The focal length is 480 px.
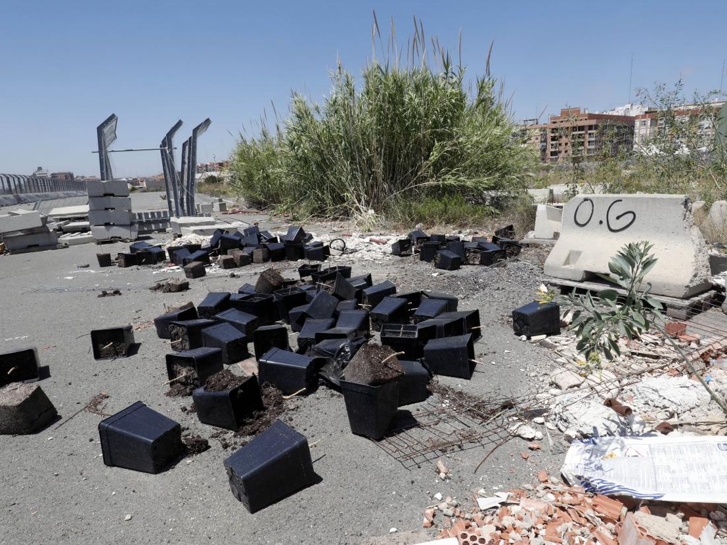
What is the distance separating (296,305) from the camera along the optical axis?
5.92 metres

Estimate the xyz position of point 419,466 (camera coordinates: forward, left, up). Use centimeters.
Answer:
(305, -36, -123)

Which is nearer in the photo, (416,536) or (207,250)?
(416,536)

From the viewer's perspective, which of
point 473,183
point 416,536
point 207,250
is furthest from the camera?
point 473,183

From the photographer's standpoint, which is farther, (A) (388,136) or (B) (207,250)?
(A) (388,136)

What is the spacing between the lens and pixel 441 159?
1361 cm

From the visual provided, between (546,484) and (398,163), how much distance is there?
39.2ft

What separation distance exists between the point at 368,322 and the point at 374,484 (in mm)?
2325

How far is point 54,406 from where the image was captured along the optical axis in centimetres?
409

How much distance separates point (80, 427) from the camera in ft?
12.4

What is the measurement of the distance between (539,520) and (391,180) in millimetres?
12421

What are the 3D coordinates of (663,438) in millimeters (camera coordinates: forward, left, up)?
(2744, -1740, -960)

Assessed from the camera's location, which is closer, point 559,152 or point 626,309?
point 626,309

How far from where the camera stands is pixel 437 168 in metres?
13.8

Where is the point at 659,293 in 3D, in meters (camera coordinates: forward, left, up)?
(5.33, -3.33, -0.24)

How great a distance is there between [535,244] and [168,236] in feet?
35.1

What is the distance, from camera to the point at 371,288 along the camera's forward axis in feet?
19.7

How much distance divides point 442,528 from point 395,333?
6.71 ft

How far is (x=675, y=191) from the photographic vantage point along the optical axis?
1082cm

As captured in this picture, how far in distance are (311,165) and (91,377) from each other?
11.3 metres

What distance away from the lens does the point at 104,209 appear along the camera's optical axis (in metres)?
13.7

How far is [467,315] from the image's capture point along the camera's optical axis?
481 centimetres

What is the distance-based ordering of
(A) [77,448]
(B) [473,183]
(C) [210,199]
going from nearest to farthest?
(A) [77,448]
(B) [473,183]
(C) [210,199]
